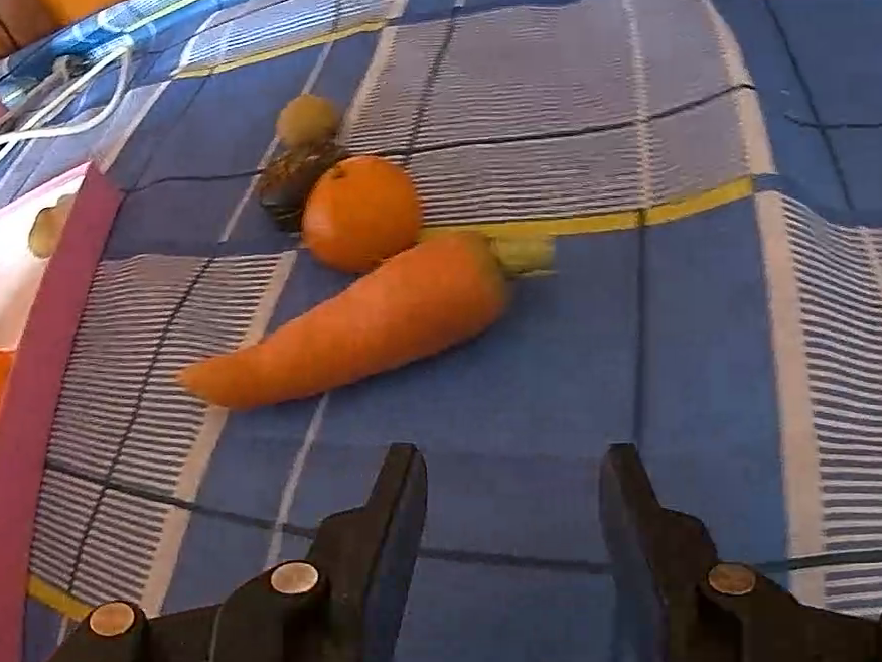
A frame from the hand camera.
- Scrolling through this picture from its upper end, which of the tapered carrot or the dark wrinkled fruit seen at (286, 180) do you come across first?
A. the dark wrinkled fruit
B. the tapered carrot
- A
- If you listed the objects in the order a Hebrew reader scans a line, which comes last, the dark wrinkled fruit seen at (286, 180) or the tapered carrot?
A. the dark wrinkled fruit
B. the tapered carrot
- A
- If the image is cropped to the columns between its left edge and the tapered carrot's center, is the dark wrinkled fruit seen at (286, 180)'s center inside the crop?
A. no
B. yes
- B
